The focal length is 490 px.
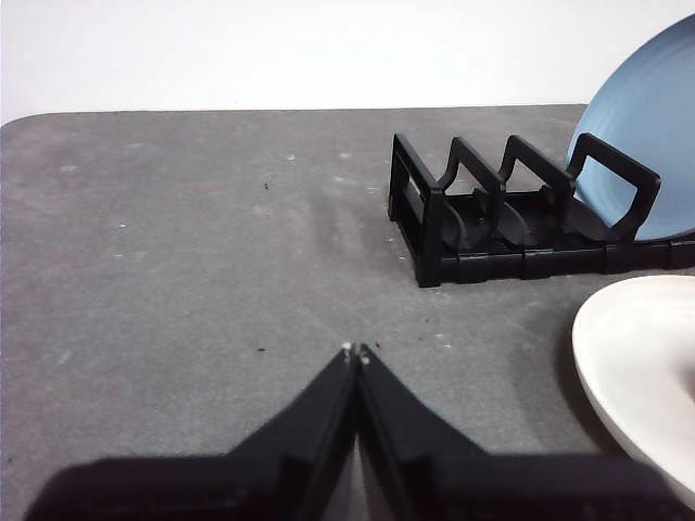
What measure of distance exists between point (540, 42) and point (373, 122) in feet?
0.961

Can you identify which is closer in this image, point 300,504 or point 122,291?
point 300,504

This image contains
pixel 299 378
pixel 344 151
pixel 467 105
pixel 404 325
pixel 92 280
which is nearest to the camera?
pixel 299 378

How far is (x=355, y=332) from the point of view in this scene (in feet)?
1.053

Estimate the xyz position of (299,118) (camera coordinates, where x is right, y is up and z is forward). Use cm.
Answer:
(-8.0, 20.3, 70.1)

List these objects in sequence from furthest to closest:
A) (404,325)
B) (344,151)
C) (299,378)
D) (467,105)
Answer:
(467,105), (344,151), (404,325), (299,378)

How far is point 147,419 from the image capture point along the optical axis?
259 mm

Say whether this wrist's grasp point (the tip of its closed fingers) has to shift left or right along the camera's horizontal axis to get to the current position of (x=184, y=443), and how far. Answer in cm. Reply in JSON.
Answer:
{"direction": "left", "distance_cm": 8.6}

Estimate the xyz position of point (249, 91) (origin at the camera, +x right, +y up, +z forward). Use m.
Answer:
(-0.156, 0.250, 0.727)

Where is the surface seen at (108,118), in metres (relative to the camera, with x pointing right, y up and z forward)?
(-0.337, 0.194, 0.675)

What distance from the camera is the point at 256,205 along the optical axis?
469mm

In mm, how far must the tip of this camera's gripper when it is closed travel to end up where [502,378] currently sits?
186

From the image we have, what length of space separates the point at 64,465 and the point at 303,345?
0.447 feet

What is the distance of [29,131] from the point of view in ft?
2.042

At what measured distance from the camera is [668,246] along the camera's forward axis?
383mm

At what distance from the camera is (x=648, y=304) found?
0.332 meters

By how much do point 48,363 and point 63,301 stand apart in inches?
2.40

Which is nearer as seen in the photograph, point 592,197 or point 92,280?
point 92,280

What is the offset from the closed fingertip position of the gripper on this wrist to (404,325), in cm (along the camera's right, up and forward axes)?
(3.3, -1.6, 19.6)

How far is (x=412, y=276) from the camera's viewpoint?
14.89 inches

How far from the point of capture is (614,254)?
38.0cm

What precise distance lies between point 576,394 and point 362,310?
0.140 m

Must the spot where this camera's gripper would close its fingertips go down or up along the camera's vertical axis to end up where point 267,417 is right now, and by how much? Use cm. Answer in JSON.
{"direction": "down", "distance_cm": 5.6}

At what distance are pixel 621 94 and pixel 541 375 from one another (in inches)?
11.87

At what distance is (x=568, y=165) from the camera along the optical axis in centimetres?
45.9

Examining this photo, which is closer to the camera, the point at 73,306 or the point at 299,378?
the point at 299,378

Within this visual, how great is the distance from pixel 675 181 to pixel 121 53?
674mm
